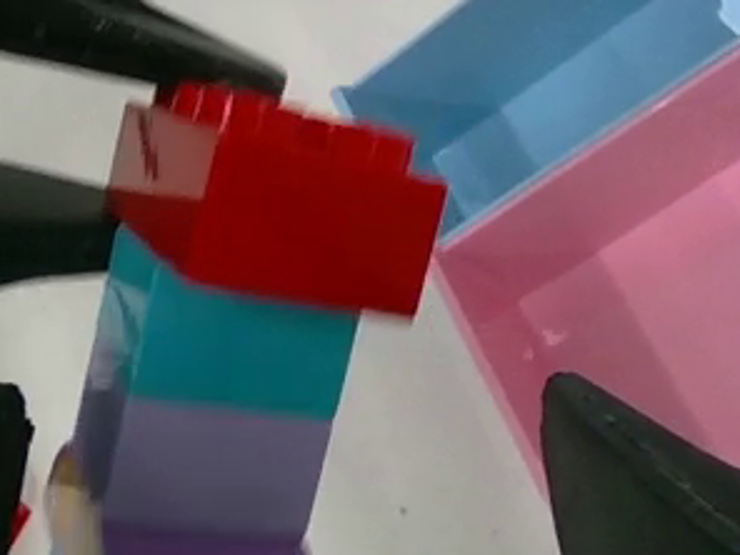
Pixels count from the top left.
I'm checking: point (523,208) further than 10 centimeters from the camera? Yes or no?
yes
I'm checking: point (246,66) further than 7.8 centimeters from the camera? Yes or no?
yes
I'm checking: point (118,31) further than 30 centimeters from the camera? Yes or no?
no
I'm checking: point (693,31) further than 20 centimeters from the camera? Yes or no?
yes
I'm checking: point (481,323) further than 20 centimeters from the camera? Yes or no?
yes
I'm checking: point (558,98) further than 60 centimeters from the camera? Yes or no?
no
